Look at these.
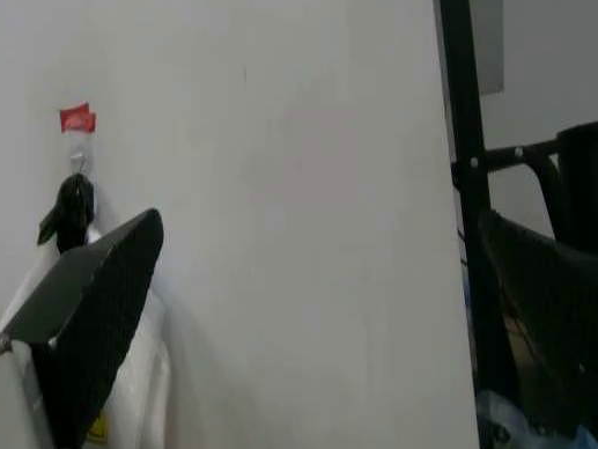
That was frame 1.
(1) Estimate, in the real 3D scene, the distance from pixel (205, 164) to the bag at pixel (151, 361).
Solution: 203 mm
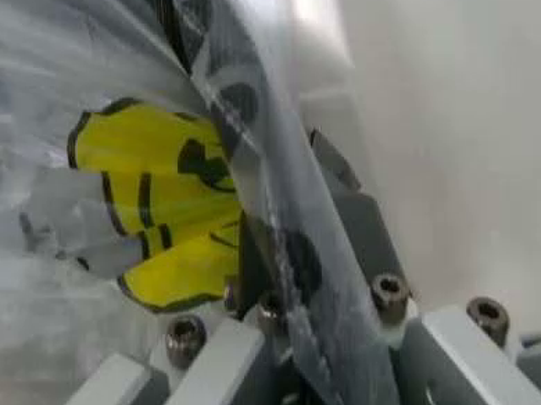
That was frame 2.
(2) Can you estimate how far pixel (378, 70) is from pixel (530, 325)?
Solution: 244 mm
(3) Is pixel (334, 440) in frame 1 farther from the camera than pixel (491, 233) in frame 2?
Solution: yes
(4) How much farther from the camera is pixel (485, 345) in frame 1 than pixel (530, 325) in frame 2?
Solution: 69 mm
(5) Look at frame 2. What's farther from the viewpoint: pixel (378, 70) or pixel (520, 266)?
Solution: pixel (520, 266)
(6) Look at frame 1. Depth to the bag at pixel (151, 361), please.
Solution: 453 mm
